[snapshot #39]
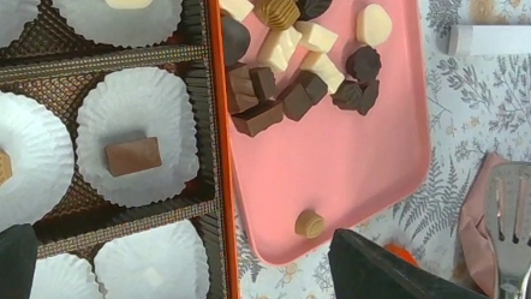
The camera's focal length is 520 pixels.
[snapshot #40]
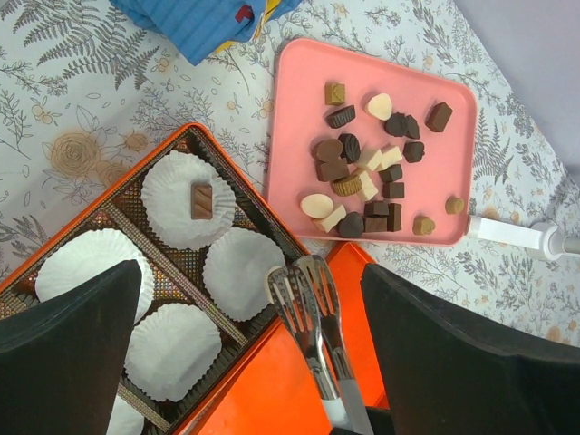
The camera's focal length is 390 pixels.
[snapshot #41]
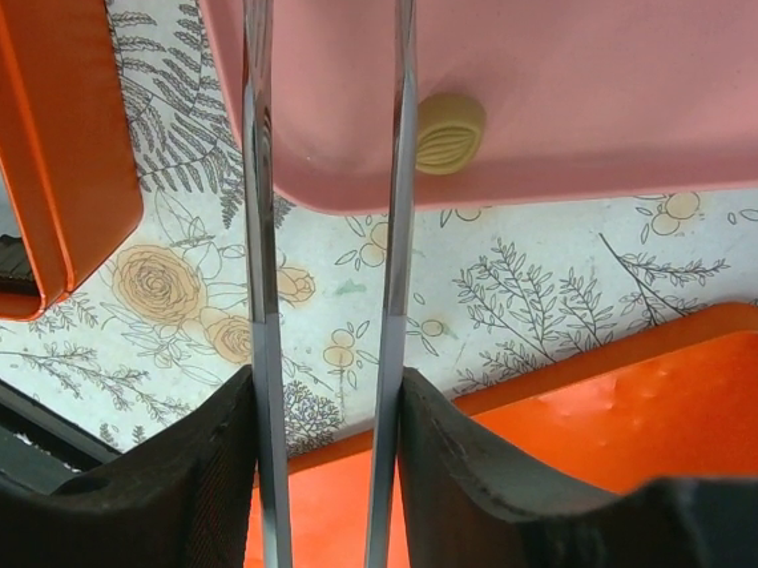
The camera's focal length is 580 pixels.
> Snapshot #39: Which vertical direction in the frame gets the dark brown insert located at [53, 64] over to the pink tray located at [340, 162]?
down
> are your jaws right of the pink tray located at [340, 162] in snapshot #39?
no
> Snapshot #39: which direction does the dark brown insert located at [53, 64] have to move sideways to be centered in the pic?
right
